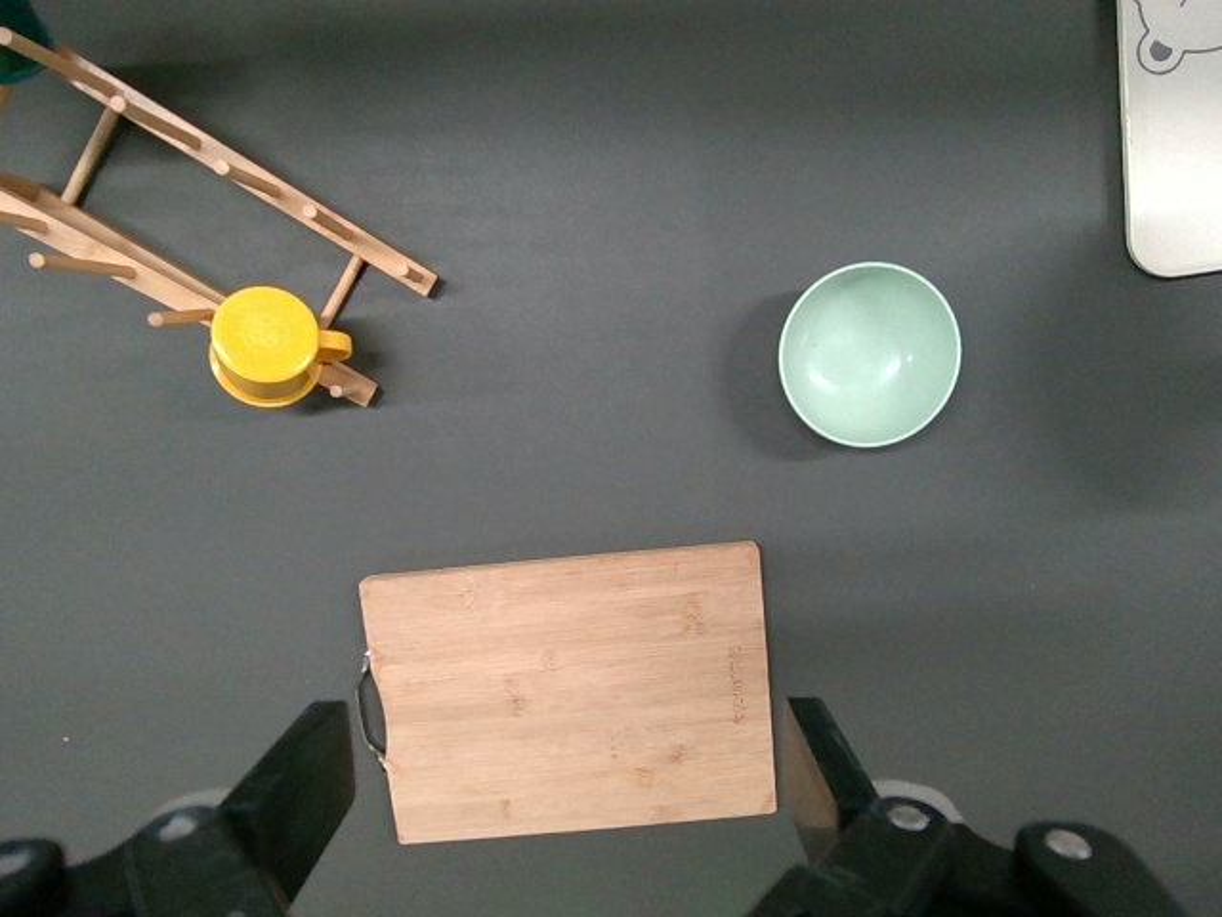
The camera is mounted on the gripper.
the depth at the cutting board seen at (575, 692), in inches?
Approximately 24.5 inches.
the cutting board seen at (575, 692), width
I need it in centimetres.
Approximately 32.4 centimetres.
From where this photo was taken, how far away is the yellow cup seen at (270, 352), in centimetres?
Approximately 49.4 centimetres.
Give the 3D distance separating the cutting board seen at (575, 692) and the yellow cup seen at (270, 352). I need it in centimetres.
Approximately 35.6 centimetres.
